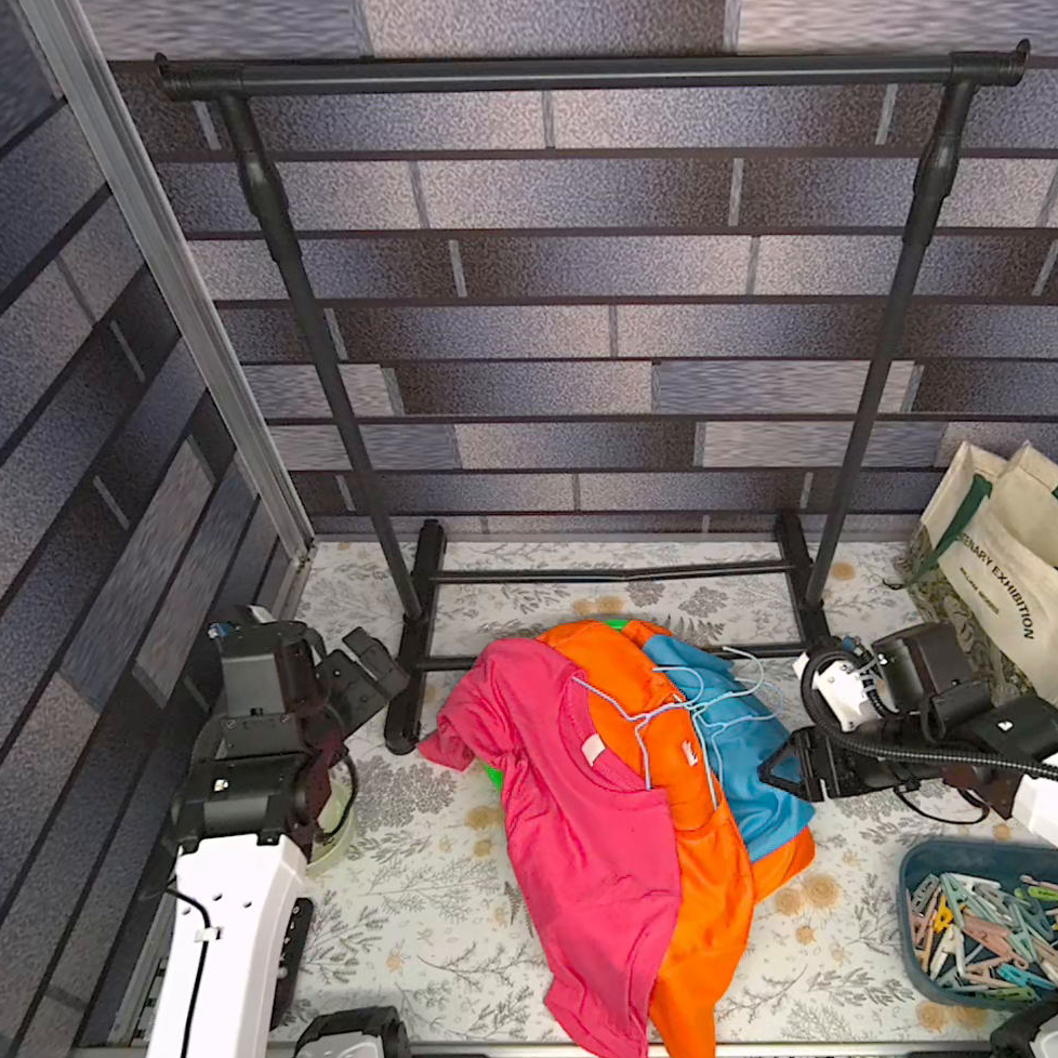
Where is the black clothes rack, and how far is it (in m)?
(799, 574), 1.151 m
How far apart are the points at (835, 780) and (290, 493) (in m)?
0.924
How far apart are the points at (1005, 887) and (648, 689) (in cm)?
45.6
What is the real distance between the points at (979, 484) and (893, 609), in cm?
23.5
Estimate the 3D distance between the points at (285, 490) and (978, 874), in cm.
107.0
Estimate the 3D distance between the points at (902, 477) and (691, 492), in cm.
32.2
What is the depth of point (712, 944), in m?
0.761
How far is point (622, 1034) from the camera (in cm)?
78.2
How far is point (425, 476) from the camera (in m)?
1.193
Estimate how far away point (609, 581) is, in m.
1.166
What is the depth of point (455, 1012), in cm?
81.0
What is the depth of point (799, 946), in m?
0.849
